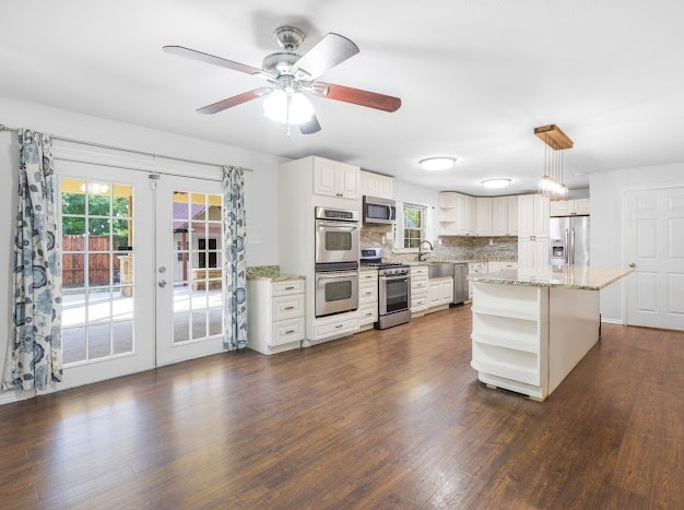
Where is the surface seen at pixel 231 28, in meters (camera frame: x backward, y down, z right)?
(-1.89, -1.18, -0.58)

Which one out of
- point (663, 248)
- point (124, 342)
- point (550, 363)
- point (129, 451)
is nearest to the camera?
point (129, 451)

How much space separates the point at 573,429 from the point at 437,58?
252 centimetres

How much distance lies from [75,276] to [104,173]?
96cm

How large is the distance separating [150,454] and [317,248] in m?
2.61

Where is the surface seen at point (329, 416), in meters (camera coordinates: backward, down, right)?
(-2.55, 1.14, -0.09)

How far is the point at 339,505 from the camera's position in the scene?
1.68 meters

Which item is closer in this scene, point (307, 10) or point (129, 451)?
point (307, 10)

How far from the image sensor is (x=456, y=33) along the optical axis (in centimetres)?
194

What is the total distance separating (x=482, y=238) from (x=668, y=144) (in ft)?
14.8

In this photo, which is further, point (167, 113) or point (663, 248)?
point (663, 248)

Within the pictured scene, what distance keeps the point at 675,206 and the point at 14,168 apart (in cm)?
744

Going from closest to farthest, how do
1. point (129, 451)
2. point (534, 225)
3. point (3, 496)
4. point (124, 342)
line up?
point (3, 496) → point (129, 451) → point (124, 342) → point (534, 225)

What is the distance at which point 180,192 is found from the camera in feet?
12.4

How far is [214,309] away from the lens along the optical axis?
409 centimetres

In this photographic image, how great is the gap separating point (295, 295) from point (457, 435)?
2401 millimetres

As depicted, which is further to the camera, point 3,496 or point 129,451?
point 129,451

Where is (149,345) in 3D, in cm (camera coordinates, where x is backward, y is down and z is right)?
(-355, 89, -190)

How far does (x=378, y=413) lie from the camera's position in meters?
2.60

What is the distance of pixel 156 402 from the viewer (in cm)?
280

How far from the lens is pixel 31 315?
9.32ft

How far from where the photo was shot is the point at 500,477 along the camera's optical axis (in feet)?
6.12

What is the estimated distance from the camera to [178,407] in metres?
2.70
